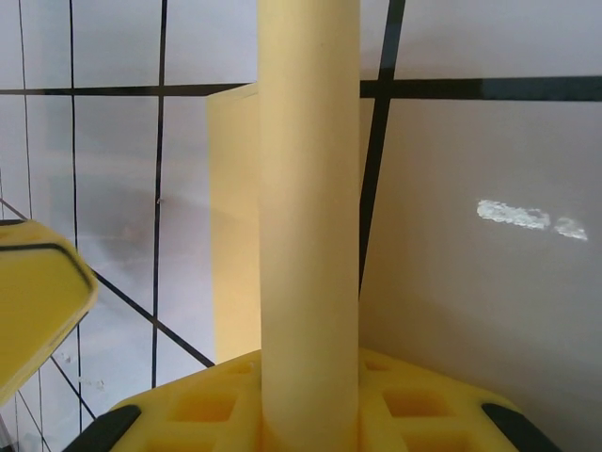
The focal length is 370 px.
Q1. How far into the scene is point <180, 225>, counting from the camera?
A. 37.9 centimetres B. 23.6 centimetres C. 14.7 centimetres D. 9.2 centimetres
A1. C

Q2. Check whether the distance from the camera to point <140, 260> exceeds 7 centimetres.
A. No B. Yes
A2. B

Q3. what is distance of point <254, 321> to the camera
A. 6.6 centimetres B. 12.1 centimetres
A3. B

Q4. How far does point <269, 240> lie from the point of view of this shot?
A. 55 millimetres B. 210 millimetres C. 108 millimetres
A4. A

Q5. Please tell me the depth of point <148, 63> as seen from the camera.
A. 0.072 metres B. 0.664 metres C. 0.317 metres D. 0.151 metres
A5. D

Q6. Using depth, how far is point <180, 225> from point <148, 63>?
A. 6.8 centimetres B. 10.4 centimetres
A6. A

